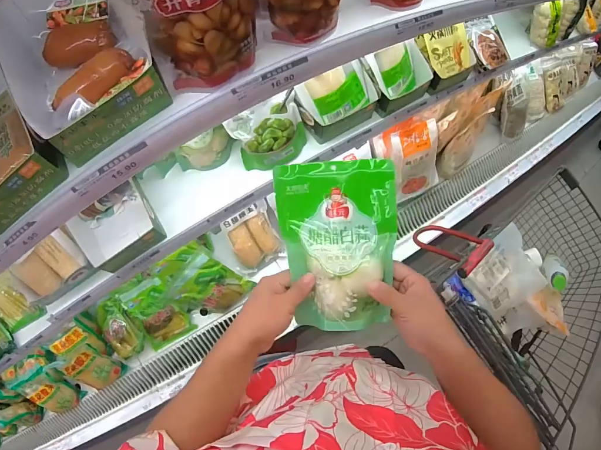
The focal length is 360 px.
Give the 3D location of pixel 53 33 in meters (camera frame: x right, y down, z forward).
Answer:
(-0.318, -0.274, 0.353)

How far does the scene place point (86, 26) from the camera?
36.4 centimetres

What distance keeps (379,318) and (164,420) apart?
29.2 centimetres

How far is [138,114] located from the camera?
35.0cm

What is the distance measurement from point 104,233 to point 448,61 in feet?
2.679

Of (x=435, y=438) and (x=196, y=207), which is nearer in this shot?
(x=435, y=438)

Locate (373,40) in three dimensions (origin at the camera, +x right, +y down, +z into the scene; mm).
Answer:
(101, -247, 431)

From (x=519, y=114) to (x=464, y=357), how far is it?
3.633 ft

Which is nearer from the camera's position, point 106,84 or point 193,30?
point 193,30

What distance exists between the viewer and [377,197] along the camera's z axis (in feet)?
1.425

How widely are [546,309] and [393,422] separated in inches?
33.37

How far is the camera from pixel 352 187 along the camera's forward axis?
0.444 meters

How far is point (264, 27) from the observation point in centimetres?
38.0

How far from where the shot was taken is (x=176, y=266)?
88.0cm

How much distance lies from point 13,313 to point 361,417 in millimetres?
743

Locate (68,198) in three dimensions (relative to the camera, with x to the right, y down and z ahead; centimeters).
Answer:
(-25.9, -3.6, 34.8)

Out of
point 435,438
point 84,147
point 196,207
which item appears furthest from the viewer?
point 196,207

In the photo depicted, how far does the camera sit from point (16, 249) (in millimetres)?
343

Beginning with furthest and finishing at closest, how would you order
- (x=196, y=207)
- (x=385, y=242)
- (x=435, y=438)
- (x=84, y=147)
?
(x=196, y=207) > (x=385, y=242) > (x=84, y=147) > (x=435, y=438)

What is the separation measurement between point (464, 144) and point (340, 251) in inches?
27.73

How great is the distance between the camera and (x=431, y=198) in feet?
3.625

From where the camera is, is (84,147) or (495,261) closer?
(84,147)

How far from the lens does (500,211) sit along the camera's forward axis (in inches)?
54.29
